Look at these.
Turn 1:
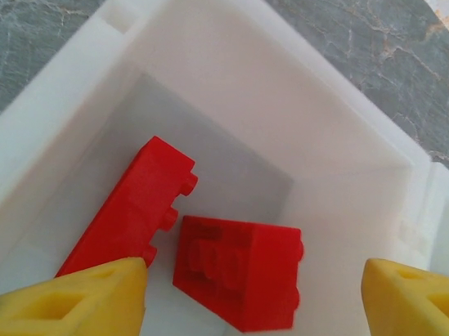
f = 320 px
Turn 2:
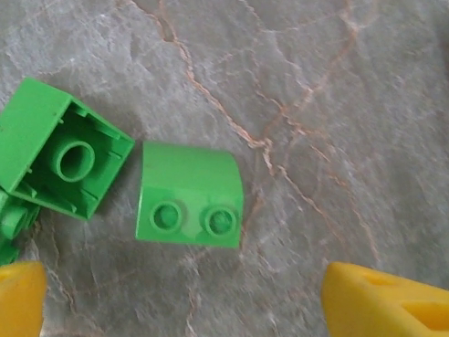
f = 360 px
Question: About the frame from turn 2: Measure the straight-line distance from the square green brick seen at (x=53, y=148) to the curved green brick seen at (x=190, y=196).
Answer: roughly 4.3 cm

